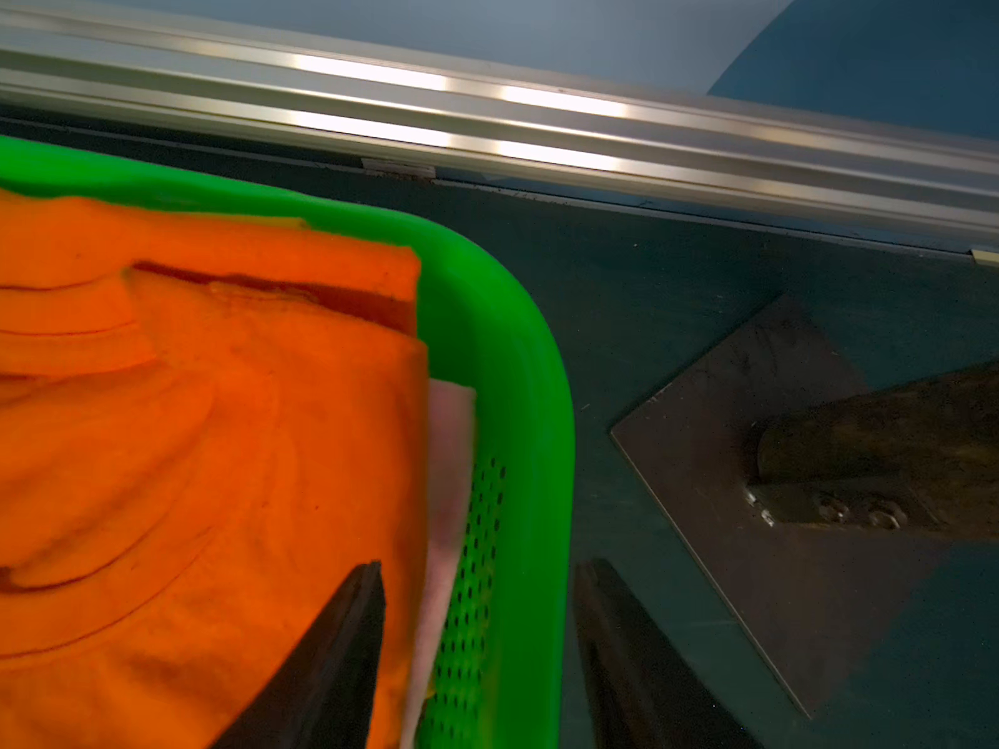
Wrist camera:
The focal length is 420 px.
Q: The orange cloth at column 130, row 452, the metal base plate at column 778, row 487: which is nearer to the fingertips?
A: The orange cloth.
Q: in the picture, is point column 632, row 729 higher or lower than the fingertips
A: Lower.
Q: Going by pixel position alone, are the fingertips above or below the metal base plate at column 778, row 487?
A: Below.
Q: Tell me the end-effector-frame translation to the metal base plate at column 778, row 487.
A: 14.3 cm to the right, 5.1 cm down and 9.4 cm forward.
